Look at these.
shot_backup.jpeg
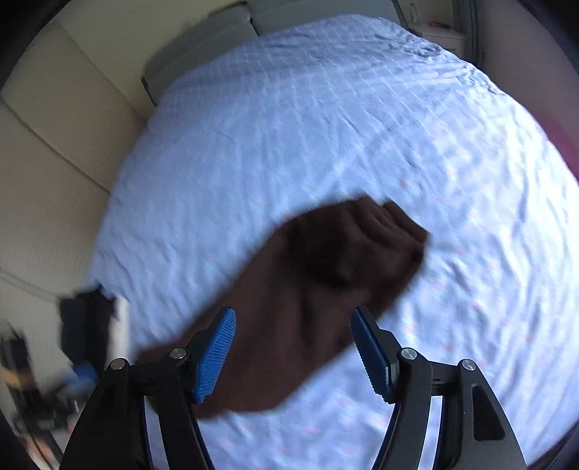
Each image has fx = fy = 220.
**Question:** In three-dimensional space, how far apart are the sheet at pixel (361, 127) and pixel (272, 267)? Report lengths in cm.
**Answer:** 34.7

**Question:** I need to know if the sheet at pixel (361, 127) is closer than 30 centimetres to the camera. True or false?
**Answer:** false

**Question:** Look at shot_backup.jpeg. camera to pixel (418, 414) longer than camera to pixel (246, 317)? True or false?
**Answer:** false

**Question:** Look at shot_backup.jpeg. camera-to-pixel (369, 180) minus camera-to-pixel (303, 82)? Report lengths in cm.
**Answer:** -19.7

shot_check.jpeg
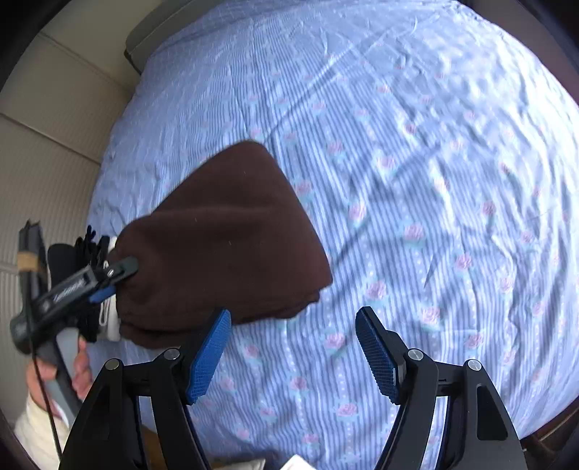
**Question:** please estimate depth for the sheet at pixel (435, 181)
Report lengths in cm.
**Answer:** 22.6

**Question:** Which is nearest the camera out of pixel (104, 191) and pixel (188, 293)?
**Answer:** pixel (188, 293)

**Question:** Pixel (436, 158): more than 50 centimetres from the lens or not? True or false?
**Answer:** false

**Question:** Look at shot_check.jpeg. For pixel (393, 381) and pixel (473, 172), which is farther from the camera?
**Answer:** pixel (473, 172)

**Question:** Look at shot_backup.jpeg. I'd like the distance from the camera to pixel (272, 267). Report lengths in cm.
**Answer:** 32.9

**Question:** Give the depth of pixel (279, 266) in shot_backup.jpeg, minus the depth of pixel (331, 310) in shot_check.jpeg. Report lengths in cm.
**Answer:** 8.2

